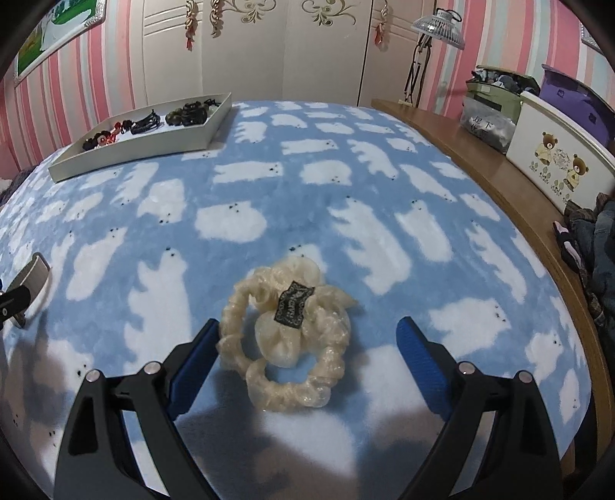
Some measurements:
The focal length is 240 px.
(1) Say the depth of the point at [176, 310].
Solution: It's about 12.5 cm away.
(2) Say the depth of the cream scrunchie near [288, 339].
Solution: It's about 10.8 cm away.
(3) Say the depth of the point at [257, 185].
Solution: It's about 21.7 cm away.
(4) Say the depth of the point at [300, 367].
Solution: It's about 11.3 cm away.
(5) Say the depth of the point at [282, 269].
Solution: It's about 13.4 cm away.
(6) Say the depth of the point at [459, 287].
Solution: It's about 15.6 cm away.
